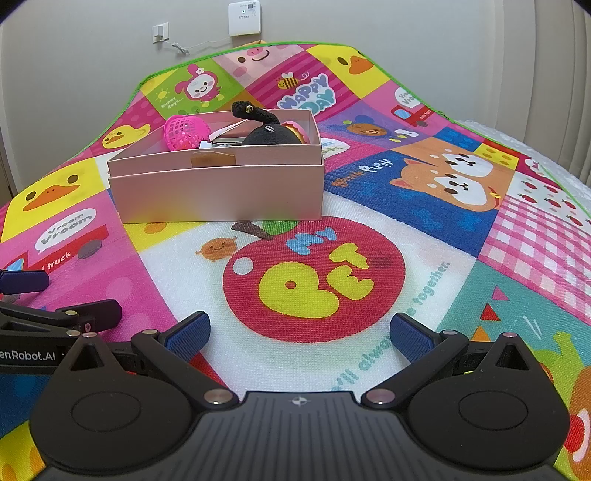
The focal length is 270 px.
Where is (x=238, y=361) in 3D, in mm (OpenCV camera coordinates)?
(-32, 57, 128)

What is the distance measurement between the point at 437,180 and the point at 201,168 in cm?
27.3

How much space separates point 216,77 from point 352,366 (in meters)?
0.691

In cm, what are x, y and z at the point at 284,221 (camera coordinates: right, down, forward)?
(-1.4, -2.3, 23.2)

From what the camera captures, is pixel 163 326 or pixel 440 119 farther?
pixel 440 119

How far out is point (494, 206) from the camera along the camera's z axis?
0.257 metres

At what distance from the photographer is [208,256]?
19.4 cm

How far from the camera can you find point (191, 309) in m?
0.153

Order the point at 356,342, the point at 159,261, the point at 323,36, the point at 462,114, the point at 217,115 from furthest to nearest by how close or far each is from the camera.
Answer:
the point at 462,114
the point at 323,36
the point at 217,115
the point at 159,261
the point at 356,342

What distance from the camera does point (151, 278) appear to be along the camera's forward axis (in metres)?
0.173

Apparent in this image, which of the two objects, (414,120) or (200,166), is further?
(414,120)

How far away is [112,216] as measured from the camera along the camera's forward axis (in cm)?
23.9

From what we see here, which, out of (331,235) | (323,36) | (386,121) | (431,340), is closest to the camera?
(431,340)

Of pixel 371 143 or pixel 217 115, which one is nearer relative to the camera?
pixel 217 115

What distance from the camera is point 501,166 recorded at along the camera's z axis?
1.353 feet

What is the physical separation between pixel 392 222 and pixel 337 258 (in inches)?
2.85

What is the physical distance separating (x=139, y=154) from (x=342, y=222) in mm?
227

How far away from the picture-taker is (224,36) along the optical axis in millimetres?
881

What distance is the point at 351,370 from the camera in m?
0.124

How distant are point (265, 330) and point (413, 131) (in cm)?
56.1

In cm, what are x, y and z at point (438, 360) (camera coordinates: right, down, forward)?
(3.9, 3.2, 6.6)

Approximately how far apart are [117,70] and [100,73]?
12.3 cm

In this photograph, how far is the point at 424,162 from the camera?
37.2 centimetres
